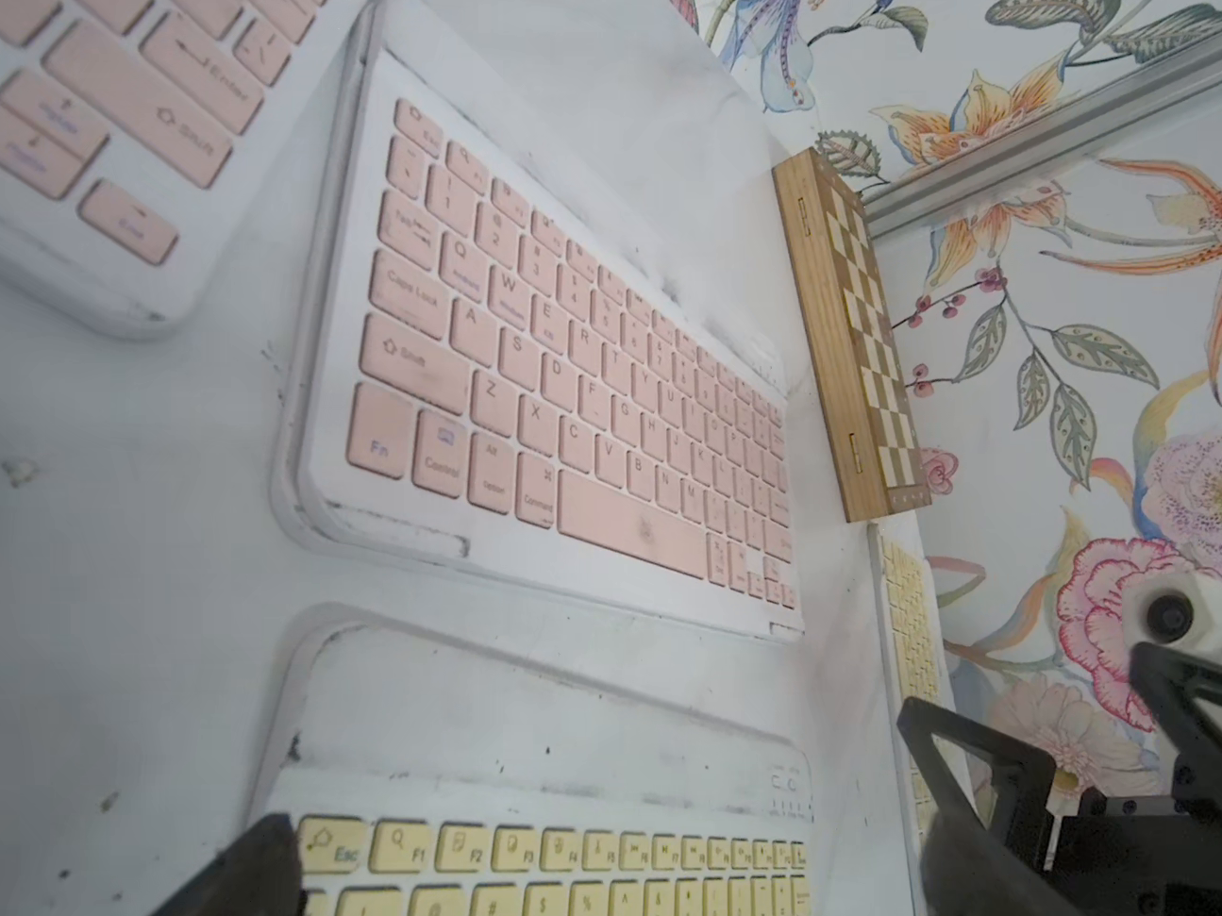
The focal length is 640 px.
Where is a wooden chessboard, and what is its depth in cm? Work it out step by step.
Location: (822, 208)
Edges: (809, 149), (890, 513)
Size in pixels = √((890 - 809)² + (513 - 149)²) = 373 px
Actual size ≈ 23.8 cm
Distance = focal length × actual size / size in pixels = 640 × 23.8 / 373 = 40.8 cm
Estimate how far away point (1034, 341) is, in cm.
59.7
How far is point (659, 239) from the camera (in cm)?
26.3
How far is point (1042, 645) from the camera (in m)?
0.582
